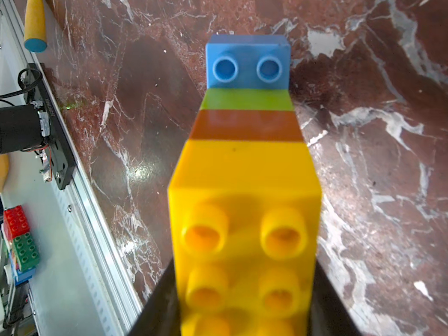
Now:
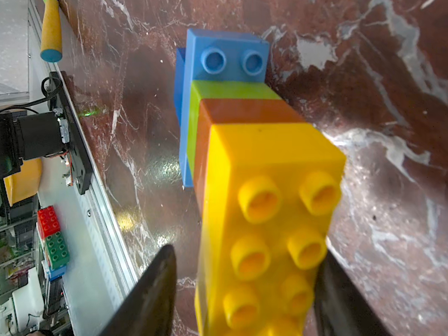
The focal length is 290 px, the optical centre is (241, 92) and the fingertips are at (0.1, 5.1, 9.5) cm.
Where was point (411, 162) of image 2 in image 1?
[408, 133]
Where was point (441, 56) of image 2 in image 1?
[434, 45]
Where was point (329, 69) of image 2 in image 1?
[337, 56]
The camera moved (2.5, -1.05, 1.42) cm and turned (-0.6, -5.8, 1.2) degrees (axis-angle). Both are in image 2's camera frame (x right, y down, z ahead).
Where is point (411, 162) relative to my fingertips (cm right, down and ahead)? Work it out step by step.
Same point in image 1: (408, 133)
Lens distortion: small
Without the rotation = (408, 133) rotated by (0.6, 5.8, -1.2) degrees = (450, 129)
Parallax in x = 450 - 411 = 39 px
Pixels from centre = 450 - 241 = 209 px
Depth = (focal length * move right - pixels from centre * move ahead) / parallax = (290 * 2.5 - 209 * 1.42) / 39 = (725 - 296.78) / 39 = 428.22 / 39 = 11.0 cm
Right of the camera ≈ 6.5 cm
Down from the camera ≈ 2.5 cm
Offset = (right, down, depth) - fingertips = (6.5, 2.5, 11.0) - (0.1, 5.1, 9.5) = (6.4, -2.6, 1.5) cm
Between the fingers? no
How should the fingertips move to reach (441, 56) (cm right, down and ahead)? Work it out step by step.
Same point in image 1: (434, 45)
Lens distortion: small
Without the rotation = (434, 45) rotated by (0.6, 5.8, -1.2) degrees = (479, 33)
Parallax in x = 479 - 441 = 38 px
Pixels from centre = 479 - 241 = 238 px
Depth = (focal length * move right - pixels from centre * move ahead) / parallax = (290 * 2.5 - 238 * 1.42) / 38 = (725 - 337.96) / 38 = 387.04 / 38 = 10.2 cm
Right of the camera = (x - centre x) * depth / focal length = (441 - 241) * 10.2 / 290 = 7.0 cm
Down from the camera = (y - centre y) * depth / focal length = (56 - 92) * 10.2 / 290 = -1.3 cm
Offset = (right, down, depth) - fingertips = (7.0, -1.3, 10.2) - (0.1, 5.1, 9.5) = (6.9, -6.4, 0.7) cm
Between the fingers? no
